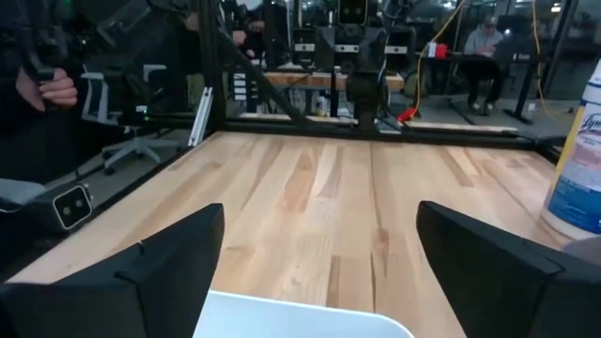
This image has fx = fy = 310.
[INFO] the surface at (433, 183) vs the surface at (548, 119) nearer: The surface at (433, 183)
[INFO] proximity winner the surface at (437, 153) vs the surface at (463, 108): The surface at (437, 153)
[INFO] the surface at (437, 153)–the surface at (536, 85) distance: 485cm
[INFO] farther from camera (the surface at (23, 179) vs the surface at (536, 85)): The surface at (536, 85)
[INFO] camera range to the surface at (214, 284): 30cm
